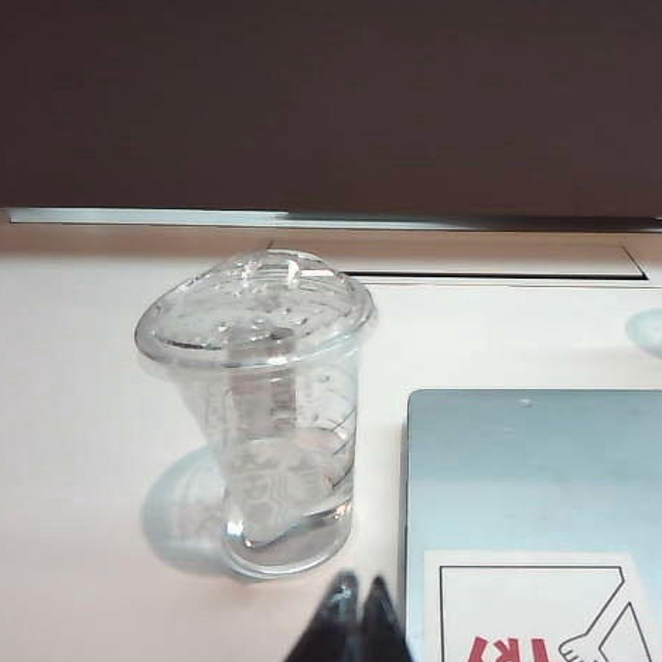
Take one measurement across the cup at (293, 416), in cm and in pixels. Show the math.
True size ≈ 14.4 cm
Endpoints: (229, 261), (344, 540)
Apparent size = √((344 − 229)² + (540 − 261)²) = 302 px
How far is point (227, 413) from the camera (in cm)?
23.8
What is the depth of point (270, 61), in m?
0.62
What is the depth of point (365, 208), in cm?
71.0
